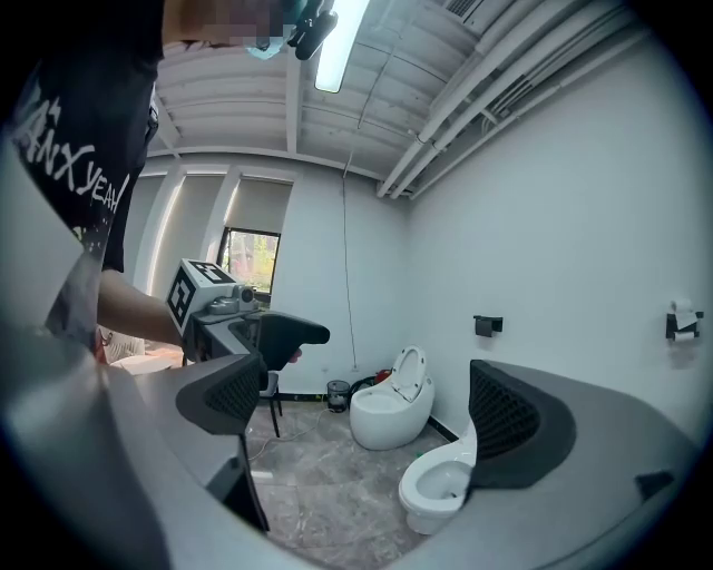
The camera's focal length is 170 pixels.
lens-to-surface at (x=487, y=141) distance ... 1.03 metres
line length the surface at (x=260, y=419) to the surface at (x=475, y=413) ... 1.77 metres
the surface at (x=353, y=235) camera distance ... 1.93 metres
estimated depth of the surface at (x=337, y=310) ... 1.76 metres
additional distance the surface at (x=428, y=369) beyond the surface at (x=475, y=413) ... 1.41 metres
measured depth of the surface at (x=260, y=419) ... 1.07 metres
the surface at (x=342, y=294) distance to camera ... 1.80 metres
